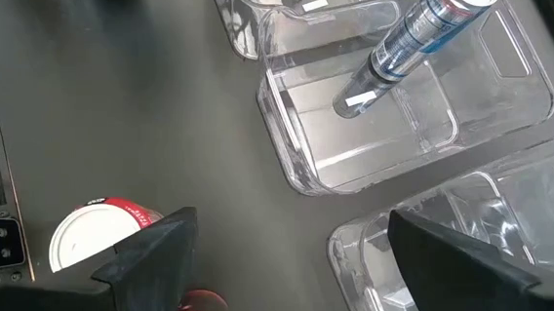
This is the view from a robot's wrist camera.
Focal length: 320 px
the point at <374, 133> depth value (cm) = 38.7
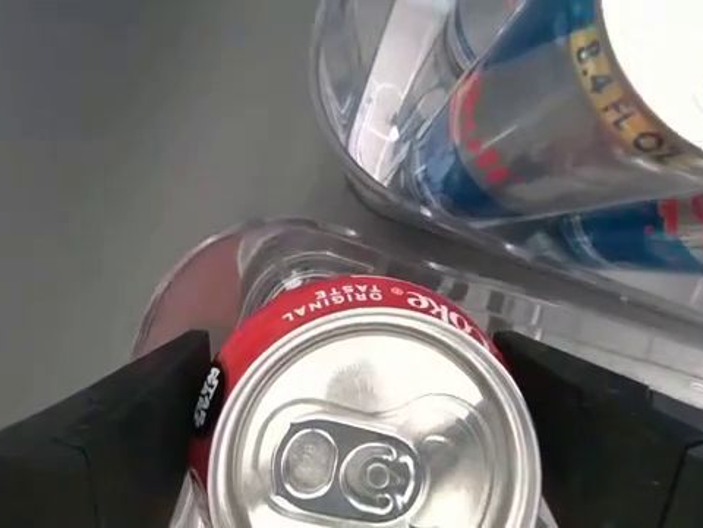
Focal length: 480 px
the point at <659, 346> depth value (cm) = 19.6
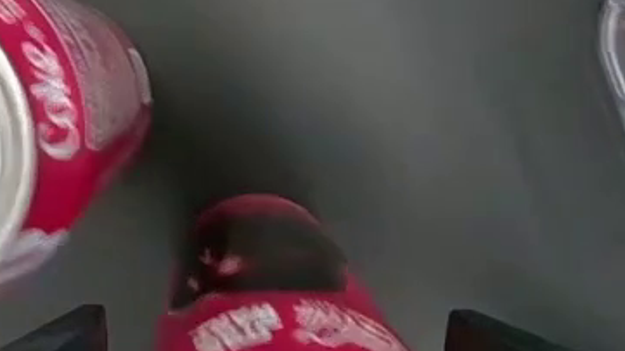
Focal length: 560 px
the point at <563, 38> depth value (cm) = 22.7
